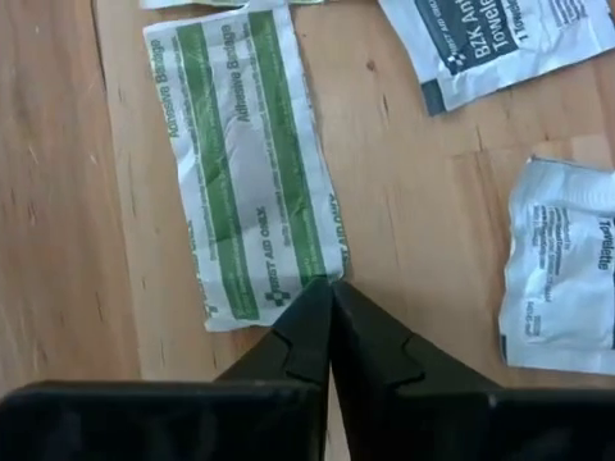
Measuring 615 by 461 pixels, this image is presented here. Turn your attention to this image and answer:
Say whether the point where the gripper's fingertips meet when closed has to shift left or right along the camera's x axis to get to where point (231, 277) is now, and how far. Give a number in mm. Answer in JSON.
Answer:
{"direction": "left", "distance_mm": 27}

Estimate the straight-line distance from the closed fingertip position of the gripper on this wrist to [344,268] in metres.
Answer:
0.010

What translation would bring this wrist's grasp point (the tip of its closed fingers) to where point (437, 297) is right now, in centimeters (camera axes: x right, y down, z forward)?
(2.8, -0.2, 0.0)

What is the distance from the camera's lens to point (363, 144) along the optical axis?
11.2 centimetres

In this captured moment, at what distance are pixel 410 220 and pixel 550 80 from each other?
0.166 ft

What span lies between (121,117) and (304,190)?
55 millimetres

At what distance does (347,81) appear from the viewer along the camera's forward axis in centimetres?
11.2

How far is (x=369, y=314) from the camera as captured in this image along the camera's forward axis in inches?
3.33

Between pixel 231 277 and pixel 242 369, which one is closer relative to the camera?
pixel 242 369

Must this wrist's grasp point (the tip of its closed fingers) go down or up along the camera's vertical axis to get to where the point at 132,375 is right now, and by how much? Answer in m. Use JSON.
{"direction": "down", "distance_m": 0.020}

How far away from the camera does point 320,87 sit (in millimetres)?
112

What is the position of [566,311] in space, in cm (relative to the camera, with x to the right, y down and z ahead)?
(6.4, 2.0, 10.3)

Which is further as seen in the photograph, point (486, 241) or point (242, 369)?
point (486, 241)

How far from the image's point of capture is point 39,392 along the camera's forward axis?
0.033 meters

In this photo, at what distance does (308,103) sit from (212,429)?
9.3 cm

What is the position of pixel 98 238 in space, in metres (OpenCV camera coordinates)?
(-0.059, 0.002, 0.114)

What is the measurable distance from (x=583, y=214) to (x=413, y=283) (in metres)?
0.045

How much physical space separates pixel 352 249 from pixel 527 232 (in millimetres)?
44

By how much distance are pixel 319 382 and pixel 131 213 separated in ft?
0.257

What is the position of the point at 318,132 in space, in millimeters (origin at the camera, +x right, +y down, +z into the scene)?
(3, -26, 112)

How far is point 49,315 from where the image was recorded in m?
0.114

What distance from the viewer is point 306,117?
111 mm

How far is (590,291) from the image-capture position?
10.3 cm

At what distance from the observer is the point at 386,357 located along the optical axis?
2.62 inches
